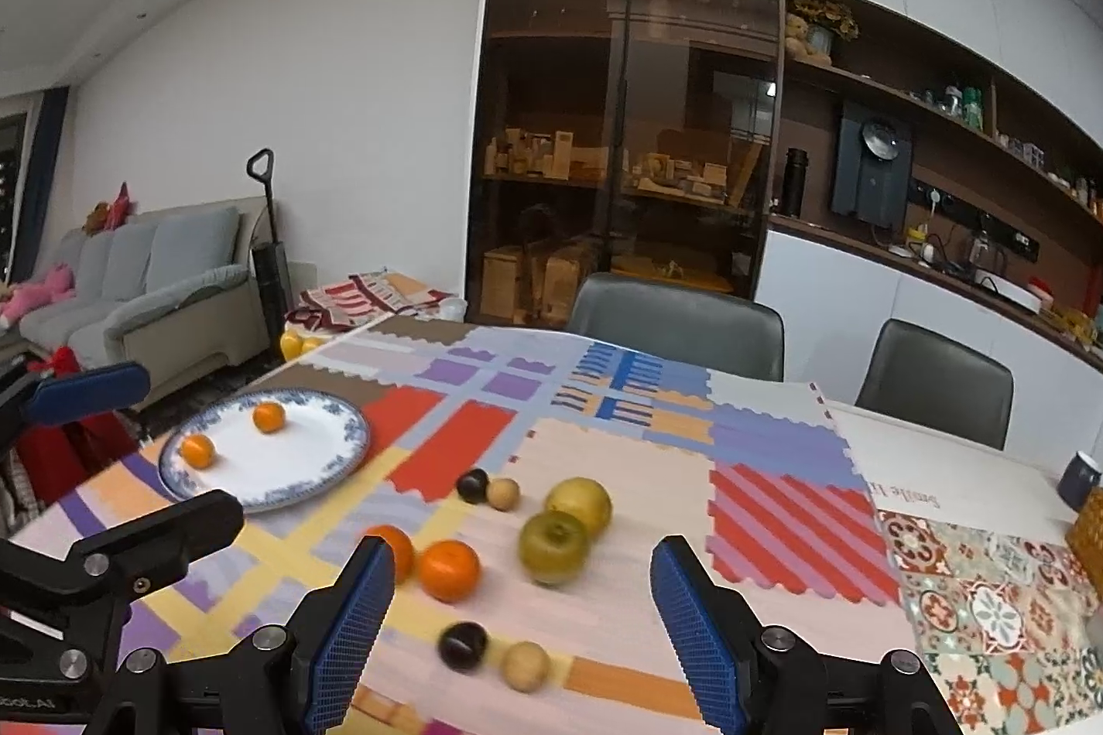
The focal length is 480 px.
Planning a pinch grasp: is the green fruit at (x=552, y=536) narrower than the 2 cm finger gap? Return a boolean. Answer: false
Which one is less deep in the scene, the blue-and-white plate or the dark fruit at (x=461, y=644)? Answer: That would be the dark fruit.
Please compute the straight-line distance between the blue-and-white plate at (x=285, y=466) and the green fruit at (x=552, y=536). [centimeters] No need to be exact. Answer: Close to 26 cm.
